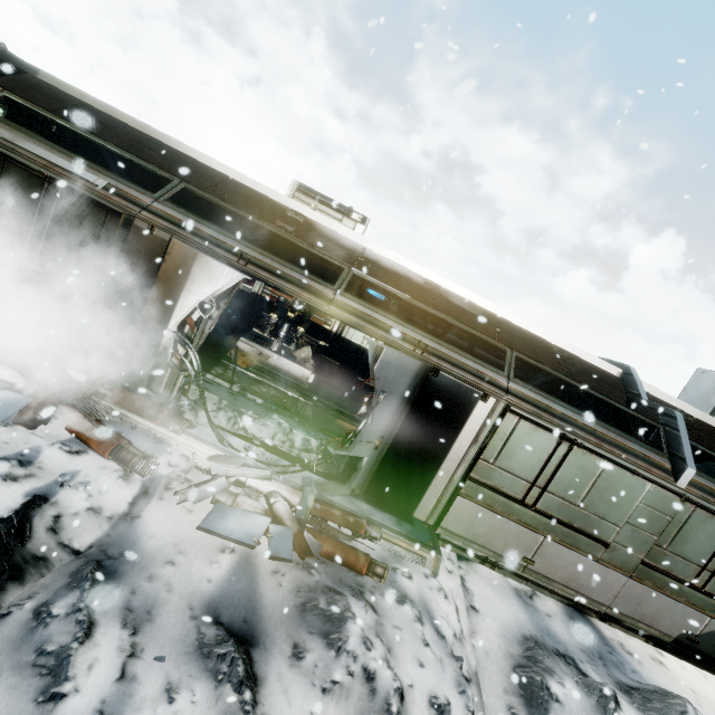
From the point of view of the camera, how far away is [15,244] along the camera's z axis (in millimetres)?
5938

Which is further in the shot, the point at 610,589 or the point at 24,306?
the point at 610,589

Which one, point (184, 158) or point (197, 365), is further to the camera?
point (184, 158)

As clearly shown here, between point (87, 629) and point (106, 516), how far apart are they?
1.47 meters

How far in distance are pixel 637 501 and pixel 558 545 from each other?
1.60 meters

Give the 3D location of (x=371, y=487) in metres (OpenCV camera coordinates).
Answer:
(0.26, 2.42, 6.64)

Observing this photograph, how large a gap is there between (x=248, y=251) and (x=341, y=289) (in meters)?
1.78

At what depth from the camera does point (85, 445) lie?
15.8 ft

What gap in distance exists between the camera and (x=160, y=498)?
4.76 metres

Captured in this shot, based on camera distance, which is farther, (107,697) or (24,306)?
(24,306)

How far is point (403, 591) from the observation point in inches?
197

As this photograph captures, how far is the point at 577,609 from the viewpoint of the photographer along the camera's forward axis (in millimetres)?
6777

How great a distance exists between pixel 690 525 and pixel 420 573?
16.7 feet

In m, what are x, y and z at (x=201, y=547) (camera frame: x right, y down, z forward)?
(-1.93, 2.35, 4.42)

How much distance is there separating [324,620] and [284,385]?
26.1ft

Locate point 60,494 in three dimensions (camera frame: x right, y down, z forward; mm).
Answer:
(-3267, 1507, 3938)

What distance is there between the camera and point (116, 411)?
18.3 feet

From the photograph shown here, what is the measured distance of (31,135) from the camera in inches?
247

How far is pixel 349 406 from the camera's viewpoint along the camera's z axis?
1265cm

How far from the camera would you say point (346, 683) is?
11.1 feet

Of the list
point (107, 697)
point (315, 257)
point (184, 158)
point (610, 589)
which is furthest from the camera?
point (315, 257)

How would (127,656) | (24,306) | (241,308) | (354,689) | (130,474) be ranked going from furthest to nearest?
1. (241,308)
2. (24,306)
3. (130,474)
4. (354,689)
5. (127,656)

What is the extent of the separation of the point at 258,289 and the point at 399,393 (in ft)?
33.1
